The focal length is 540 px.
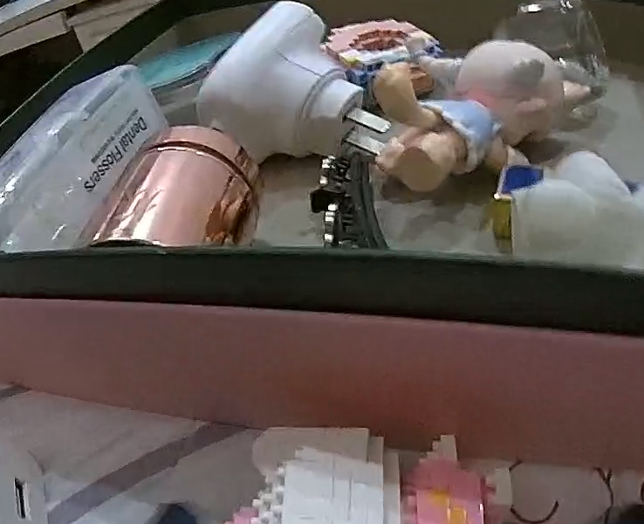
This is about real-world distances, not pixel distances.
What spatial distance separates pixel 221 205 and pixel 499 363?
3.41 inches

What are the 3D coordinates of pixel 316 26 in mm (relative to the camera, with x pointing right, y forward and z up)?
(-5, 193, 91)

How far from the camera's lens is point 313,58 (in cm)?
19.0

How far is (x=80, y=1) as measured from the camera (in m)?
0.986

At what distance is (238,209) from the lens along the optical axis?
0.488 feet

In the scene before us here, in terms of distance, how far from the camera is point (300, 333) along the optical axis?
0.312 feet

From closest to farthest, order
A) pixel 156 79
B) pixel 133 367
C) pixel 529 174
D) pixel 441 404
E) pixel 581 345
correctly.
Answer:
pixel 581 345, pixel 441 404, pixel 133 367, pixel 529 174, pixel 156 79

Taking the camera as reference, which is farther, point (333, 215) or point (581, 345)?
point (333, 215)

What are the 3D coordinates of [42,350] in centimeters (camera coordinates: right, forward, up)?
(-7.8, 13.3, -2.1)

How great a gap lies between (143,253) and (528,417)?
0.259 feet

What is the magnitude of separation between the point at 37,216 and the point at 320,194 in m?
0.085

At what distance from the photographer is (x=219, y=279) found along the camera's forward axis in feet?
0.309

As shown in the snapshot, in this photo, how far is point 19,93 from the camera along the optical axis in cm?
153.5

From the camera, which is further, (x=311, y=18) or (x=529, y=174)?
(x=311, y=18)

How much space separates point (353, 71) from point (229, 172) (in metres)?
0.088

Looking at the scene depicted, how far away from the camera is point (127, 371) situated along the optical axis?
0.126 metres

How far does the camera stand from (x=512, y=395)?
0.091 meters

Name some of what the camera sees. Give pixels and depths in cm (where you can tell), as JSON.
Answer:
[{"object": "rose-gold cylinder", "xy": [185, 195], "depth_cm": 13.8}, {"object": "clear flosser case", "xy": [62, 168]}, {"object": "doll", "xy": [463, 107], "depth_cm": 16.2}]
